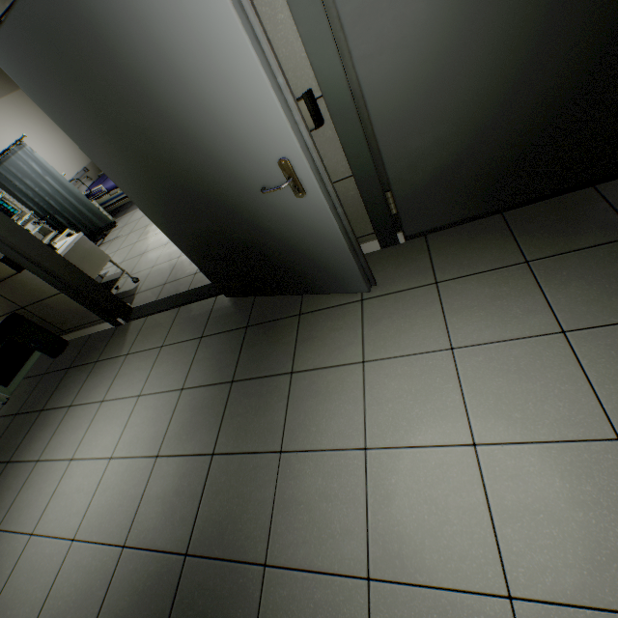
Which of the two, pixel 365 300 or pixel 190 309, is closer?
pixel 365 300

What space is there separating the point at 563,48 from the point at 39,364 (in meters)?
5.68

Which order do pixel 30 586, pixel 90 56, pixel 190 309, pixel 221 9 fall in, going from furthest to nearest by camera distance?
pixel 190 309
pixel 30 586
pixel 90 56
pixel 221 9

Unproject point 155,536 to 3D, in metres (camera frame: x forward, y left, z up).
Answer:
(1.79, 0.89, -1.32)

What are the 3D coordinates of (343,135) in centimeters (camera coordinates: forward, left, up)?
(182, -20, 102)

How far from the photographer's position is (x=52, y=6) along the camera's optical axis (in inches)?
50.9

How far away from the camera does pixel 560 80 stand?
5.05 feet

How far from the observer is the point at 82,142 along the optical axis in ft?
6.18

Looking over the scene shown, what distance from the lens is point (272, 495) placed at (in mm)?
1633

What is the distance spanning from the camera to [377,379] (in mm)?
1773

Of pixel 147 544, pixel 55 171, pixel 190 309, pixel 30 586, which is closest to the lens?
pixel 147 544

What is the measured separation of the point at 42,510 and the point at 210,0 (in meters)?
3.34

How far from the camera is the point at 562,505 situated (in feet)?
3.74

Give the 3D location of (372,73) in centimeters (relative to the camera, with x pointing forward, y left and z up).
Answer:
(159, -32, 121)

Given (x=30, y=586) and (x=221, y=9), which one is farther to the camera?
(x=30, y=586)

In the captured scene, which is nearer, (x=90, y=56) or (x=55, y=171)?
(x=90, y=56)

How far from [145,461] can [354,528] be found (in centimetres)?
158

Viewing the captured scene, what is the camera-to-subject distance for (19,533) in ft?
7.52

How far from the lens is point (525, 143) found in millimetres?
1771

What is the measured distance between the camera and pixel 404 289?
82.3 inches

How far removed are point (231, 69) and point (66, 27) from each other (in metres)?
0.78

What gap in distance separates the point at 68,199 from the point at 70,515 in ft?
17.6

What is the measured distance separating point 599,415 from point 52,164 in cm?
921
